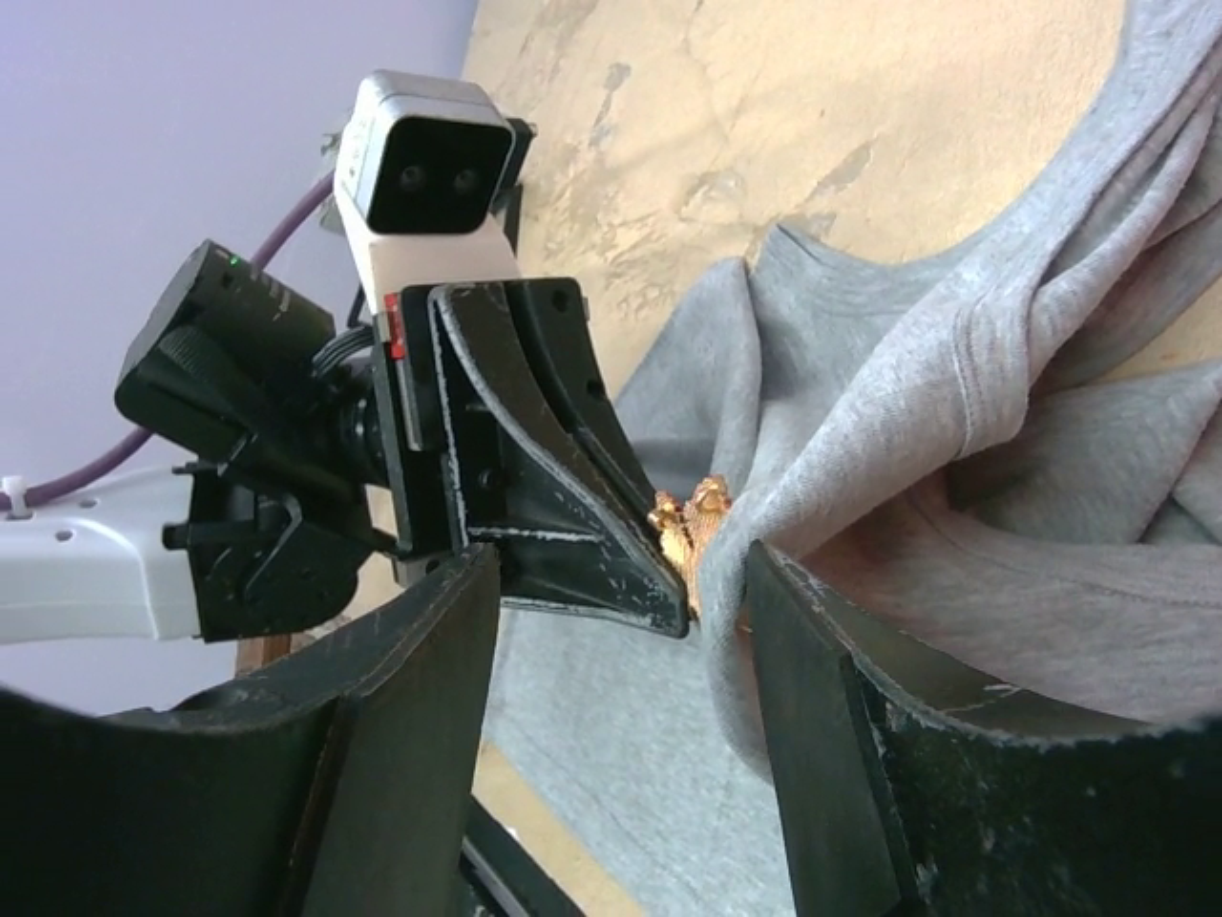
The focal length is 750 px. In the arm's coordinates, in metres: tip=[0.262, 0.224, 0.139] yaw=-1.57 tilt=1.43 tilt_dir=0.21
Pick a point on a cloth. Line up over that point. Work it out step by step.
Cloth: at (913, 428)
Where the gripper would land: (980, 635)
Offset right in the picture ≈ 0.032 m (measured parallel to the ground, though from here the point appears left of the landing spot)
Offset up in the picture ≈ 0.034 m
Picture right, in the arm's axes = (cos(yaw), sin(yaw)) = (cos(-1.57), sin(-1.57)) = (0.001, -1.000)
Picture up, in the arm's axes = (-sin(yaw), cos(yaw)) = (1.000, 0.001)
Move = offset right × picture right + offset up × picture up = 0.032 × (0.001, -1.000) + 0.034 × (1.000, 0.001) = (0.034, -0.032) m
New position = tip + move = (0.262, 0.224) + (0.034, -0.032) = (0.296, 0.192) m
Distance to move = √(0.034² + (-0.032)²) = 0.047 m
Already lined up (within 0.02 m)? 0.047 ≥ 0.02, so no
